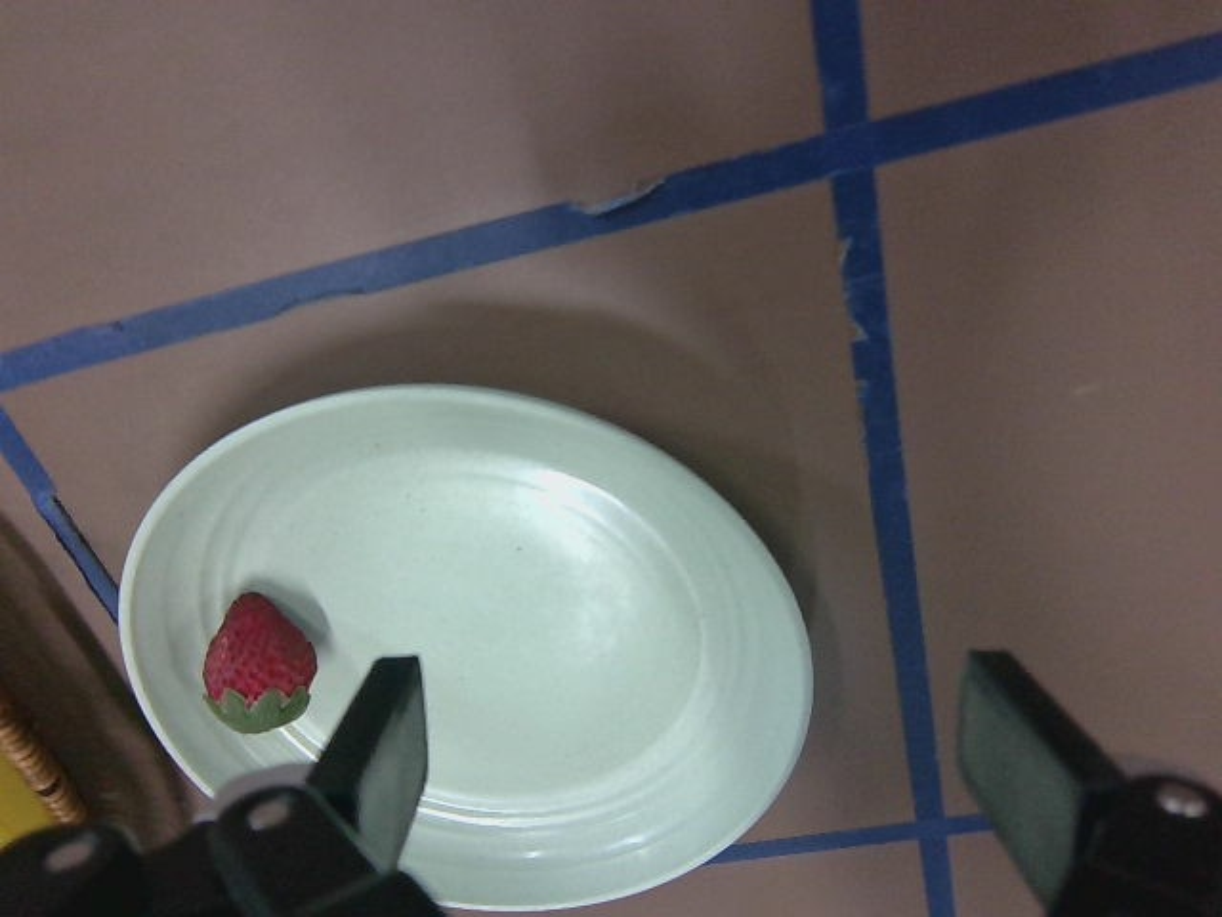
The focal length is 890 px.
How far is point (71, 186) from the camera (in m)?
0.213
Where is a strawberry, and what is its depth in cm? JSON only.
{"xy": [260, 663], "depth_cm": 25.4}
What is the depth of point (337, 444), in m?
0.226
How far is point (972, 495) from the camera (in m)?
0.242
